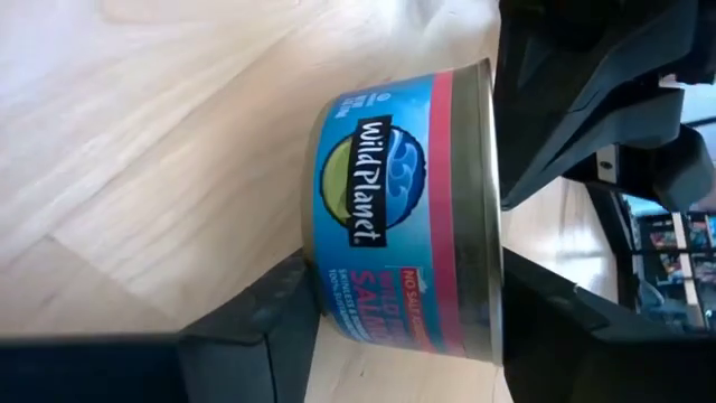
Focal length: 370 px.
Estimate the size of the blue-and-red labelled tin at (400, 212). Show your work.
Actual span ≈ 6.7 cm
Edge pixels: (396, 82), (406, 347)
Span in the image = √((406 − 396)² + (347 − 82)²) = 265 px
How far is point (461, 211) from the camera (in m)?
0.074
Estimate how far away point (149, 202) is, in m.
0.081
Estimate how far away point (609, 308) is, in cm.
6.5
